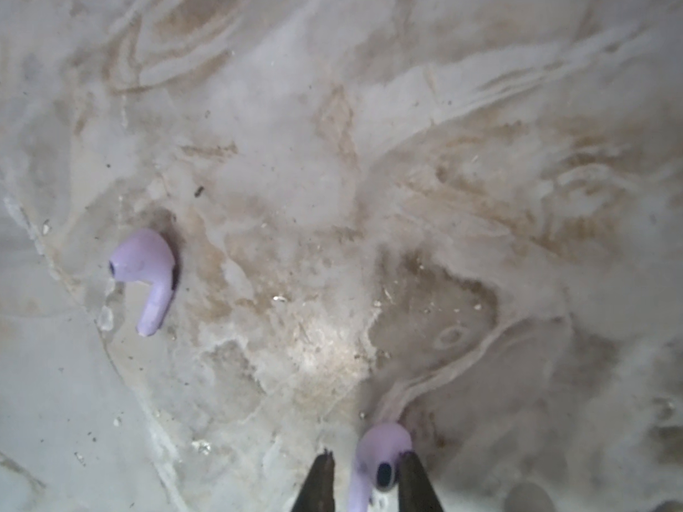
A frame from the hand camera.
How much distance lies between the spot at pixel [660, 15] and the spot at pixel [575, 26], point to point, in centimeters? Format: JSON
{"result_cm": 1.6}
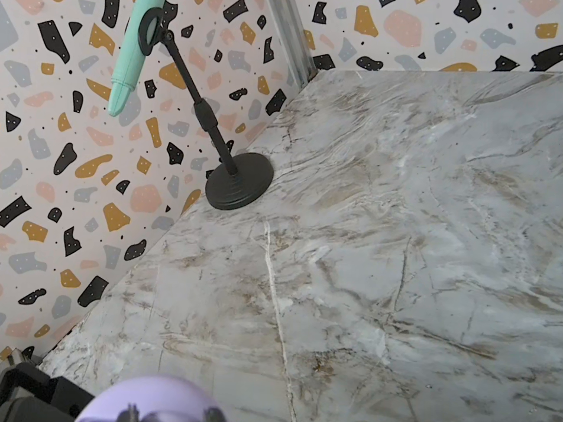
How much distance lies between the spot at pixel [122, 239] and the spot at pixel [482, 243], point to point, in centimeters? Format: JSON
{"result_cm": 50.1}
